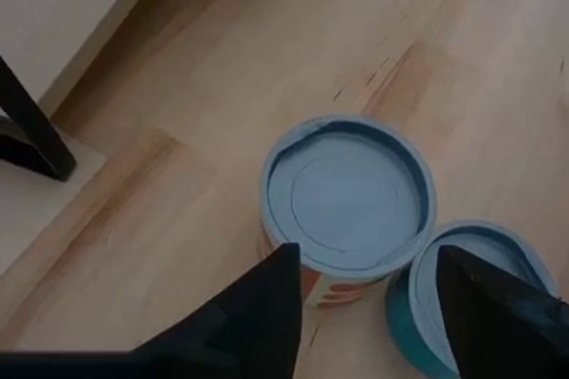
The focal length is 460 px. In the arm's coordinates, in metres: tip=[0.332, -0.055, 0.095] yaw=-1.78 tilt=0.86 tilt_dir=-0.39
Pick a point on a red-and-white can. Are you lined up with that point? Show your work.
Red-and-white can: pixel (346, 207)
Spot straight below the gripper: (311, 345)
Offset right in the image ~ 0.005 m
Offset up in the image ~ 0.041 m
Image right, in the arm's axes = (cos(yaw), sin(yaw)) = (cos(-1.78), sin(-1.78)) = (-0.208, -0.978)
Image up, in the arm's axes = (-sin(yaw), cos(yaw)) = (0.978, -0.208)
Move = offset right * image right + offset up * image up = 0.005 * (-0.208, -0.978) + 0.041 * (0.978, -0.208) = (0.039, -0.013) m
Goal = tip + move = (0.332, -0.055) + (0.039, -0.013) = (0.371, -0.068) m
Distance to move = sqrt(0.039**2 + (-0.013)**2) = 0.041 m
Lined up (within 0.02 m)? 0.041 >= 0.02, so no
